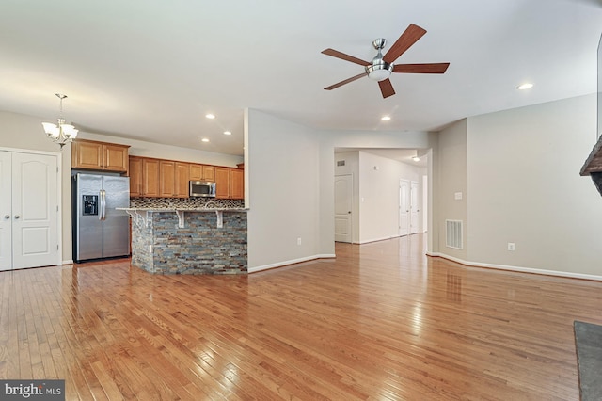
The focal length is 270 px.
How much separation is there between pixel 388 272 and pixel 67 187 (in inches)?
239

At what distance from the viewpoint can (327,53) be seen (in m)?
2.26

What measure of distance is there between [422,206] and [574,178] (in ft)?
21.9

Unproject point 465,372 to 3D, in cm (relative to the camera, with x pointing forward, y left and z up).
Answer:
(175, -108, -112)

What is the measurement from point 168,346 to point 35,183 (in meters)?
4.80

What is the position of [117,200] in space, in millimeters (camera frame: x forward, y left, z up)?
(5660, 3892, 10)

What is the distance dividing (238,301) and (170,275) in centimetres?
182

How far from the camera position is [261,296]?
3.27m

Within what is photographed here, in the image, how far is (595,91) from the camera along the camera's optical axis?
3.74m

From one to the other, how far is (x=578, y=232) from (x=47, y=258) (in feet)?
28.9

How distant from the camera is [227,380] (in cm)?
167

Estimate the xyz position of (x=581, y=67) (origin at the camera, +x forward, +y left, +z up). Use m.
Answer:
(3.06, -3.21, 1.52)

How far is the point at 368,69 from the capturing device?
256 centimetres

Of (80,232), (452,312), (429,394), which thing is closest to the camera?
(429,394)

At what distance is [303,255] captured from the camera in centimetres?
521

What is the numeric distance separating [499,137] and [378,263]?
3002 mm

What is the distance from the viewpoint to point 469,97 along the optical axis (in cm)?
394

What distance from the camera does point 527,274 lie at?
14.0 ft

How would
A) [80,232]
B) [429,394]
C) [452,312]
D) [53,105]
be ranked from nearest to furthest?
[429,394] < [452,312] < [53,105] < [80,232]

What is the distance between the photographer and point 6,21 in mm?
2246

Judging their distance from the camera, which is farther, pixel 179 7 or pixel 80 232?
pixel 80 232

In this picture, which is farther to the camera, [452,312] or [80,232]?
[80,232]

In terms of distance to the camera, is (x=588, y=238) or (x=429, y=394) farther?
(x=588, y=238)
